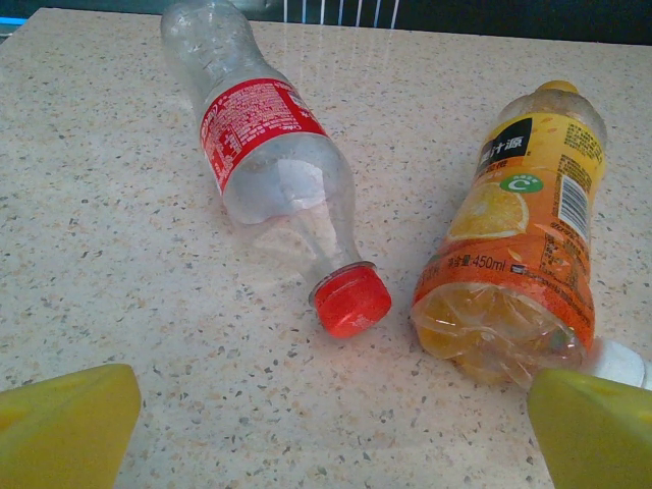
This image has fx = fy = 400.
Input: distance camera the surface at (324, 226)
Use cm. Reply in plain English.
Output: The surface at (324, 226) has a depth from the camera of 17.5 cm.
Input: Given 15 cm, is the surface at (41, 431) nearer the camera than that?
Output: Yes.
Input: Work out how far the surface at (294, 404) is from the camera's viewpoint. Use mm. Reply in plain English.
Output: The surface at (294, 404) appears at a camera distance of 157 mm.
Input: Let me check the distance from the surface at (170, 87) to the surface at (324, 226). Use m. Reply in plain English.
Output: The Euclidean distance from the surface at (170, 87) to the surface at (324, 226) measures 0.206 m.
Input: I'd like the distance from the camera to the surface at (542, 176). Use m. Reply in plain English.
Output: Measured from the camera, the surface at (542, 176) is 0.169 m away.
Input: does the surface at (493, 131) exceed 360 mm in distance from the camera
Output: No.
